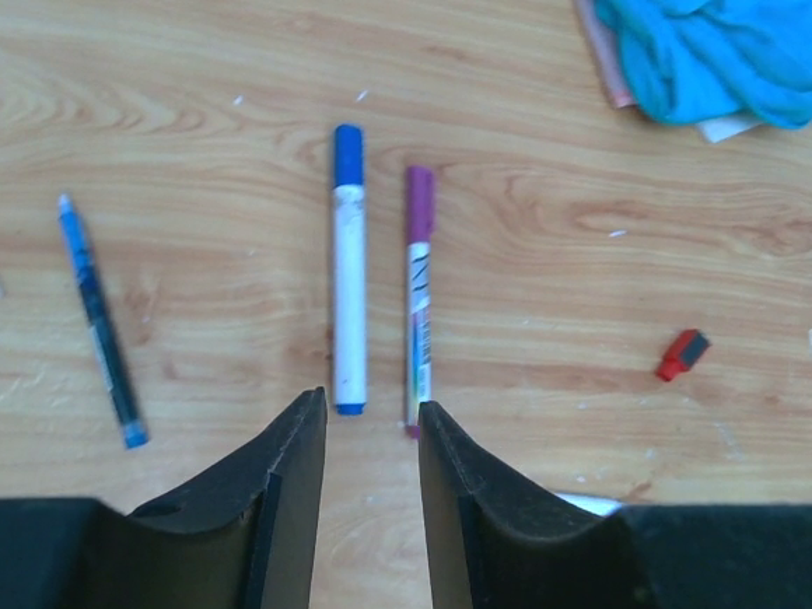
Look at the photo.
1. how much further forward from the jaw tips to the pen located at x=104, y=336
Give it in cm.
7.5
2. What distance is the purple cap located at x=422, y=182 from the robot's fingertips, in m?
0.168
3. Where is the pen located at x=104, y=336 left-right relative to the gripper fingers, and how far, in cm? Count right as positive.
-12.2
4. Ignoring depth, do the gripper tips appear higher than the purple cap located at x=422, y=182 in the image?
no
